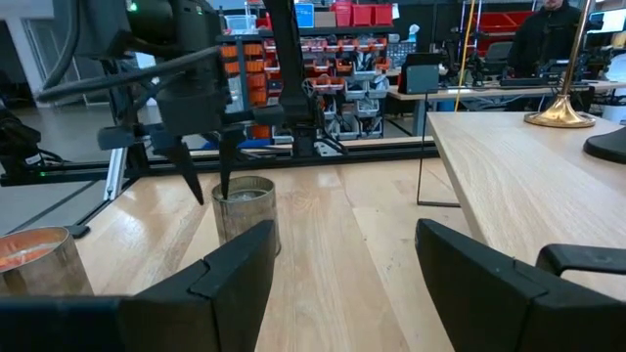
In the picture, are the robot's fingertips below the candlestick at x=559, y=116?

yes

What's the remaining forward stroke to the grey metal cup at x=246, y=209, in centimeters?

21.8 cm

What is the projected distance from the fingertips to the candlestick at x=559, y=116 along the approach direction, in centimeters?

25.4 cm

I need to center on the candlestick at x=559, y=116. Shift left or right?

right

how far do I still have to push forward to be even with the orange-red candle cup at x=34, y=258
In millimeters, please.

123 mm

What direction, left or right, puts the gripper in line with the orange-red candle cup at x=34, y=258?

left

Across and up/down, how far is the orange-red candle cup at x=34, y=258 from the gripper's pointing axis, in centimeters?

left by 24.1 cm / down by 9.9 cm

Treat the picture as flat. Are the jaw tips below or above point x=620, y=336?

above

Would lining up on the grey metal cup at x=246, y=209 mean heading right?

no

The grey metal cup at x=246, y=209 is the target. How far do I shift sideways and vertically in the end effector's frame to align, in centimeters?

left by 8.4 cm / down by 10.1 cm

